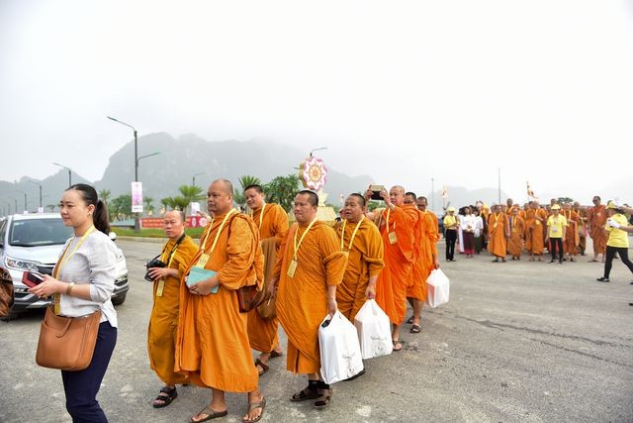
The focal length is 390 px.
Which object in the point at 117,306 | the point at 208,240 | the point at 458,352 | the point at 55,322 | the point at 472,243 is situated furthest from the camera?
the point at 472,243

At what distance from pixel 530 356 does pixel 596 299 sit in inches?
140

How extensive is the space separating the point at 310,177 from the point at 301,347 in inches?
385

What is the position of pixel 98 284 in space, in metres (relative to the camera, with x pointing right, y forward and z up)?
(-1.29, 2.29, -0.43)

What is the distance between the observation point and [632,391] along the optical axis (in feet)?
11.1

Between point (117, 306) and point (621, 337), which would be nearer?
point (621, 337)

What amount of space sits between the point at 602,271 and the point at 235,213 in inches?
402

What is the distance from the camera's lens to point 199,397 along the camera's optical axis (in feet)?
11.4

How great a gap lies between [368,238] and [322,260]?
724mm

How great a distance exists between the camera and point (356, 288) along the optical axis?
3.91 meters

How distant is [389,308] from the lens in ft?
14.7

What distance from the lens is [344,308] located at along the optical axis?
3904 mm

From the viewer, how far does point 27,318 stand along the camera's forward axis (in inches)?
239

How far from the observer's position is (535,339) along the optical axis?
4.80 metres

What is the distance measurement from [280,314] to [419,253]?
105 inches

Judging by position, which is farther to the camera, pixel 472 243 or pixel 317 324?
pixel 472 243

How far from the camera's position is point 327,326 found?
3.20 meters

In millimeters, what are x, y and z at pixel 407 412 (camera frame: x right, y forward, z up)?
(733, 3117, -1609)

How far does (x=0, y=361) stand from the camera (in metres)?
4.33

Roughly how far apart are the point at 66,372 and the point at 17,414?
1.48 metres

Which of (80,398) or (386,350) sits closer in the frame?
(80,398)

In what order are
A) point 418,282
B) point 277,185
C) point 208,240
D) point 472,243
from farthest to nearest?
point 277,185
point 472,243
point 418,282
point 208,240

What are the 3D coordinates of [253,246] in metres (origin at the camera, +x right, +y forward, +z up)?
(-0.51, 3.15, -0.28)
